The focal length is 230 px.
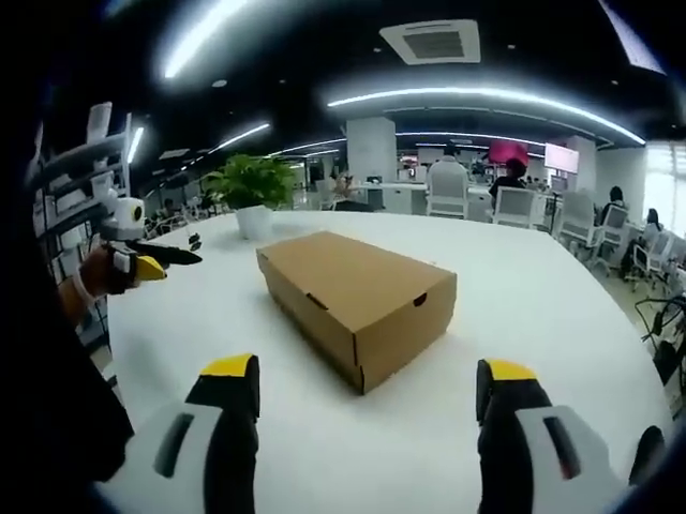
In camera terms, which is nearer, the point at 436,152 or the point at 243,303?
the point at 243,303

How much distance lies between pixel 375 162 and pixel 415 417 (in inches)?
197.63

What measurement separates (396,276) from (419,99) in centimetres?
450.1

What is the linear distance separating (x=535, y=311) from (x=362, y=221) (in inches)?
29.91

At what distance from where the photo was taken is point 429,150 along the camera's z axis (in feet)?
15.822

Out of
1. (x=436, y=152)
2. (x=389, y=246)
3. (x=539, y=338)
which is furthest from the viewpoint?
(x=436, y=152)

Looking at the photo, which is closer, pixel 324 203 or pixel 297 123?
pixel 324 203

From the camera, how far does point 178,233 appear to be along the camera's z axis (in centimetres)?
106.8

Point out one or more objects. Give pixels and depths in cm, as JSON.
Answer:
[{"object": "plant", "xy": [252, 193], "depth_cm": 68.1}, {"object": "box", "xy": [359, 298], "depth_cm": 21.1}]

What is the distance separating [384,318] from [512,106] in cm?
502.8

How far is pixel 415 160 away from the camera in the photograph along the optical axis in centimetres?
497.9

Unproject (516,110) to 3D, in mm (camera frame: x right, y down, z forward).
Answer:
(3166, -3079, 3006)

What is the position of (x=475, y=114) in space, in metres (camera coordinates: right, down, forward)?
(2.507, -3.239, 3.714)

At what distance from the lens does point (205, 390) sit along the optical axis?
62mm

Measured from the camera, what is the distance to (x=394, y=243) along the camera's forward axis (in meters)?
0.649

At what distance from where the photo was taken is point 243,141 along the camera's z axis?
4.283 m

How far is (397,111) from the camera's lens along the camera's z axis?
4075 mm

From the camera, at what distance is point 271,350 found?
0.262m
